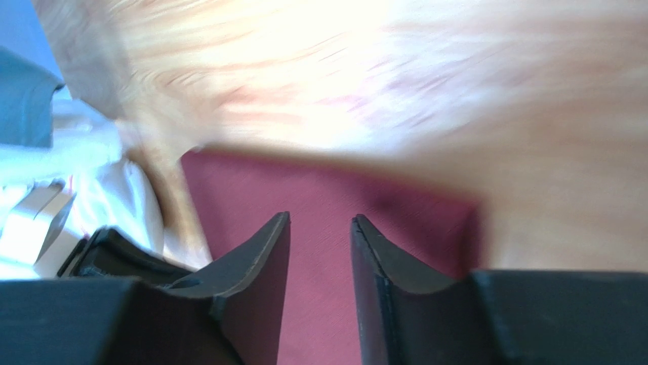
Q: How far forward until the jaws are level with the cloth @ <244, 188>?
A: 8.0 centimetres ahead.
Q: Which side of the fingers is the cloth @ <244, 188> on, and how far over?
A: Should be 6.0 centimetres left.
